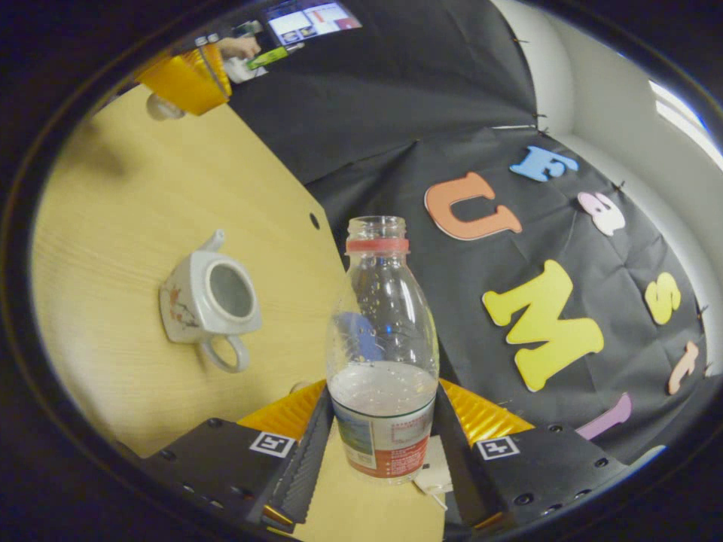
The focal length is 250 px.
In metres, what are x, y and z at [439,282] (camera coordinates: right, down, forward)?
(0.240, 0.041, 0.719)

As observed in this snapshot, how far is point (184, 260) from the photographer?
13.9 centimetres

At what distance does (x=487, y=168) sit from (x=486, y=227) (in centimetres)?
45.0

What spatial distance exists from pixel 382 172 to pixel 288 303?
92.9 cm

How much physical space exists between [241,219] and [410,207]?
69.1 centimetres

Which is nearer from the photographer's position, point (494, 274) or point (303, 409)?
point (303, 409)

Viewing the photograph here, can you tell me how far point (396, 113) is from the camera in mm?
903

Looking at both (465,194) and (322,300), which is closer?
(322,300)

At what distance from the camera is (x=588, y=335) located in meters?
0.46

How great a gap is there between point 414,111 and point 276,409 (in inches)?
50.61

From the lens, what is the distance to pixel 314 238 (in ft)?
2.33

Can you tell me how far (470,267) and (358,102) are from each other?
90.7 cm

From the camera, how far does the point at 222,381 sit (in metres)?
0.17

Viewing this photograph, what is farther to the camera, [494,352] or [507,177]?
[507,177]

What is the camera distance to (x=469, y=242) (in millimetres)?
764

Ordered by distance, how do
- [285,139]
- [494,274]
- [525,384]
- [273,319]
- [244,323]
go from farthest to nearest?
[285,139], [494,274], [525,384], [273,319], [244,323]

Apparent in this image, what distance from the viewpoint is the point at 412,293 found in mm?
113

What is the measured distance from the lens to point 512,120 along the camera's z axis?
104.6 cm

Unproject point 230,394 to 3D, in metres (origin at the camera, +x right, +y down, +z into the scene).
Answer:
(-0.123, 0.124, 0.170)

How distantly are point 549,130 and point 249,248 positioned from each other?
87.90 inches

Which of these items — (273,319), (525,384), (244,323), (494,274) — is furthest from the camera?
(494,274)

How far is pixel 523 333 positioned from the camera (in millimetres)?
556

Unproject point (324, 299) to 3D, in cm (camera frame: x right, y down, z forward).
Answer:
(-8.3, 7.2, 54.1)
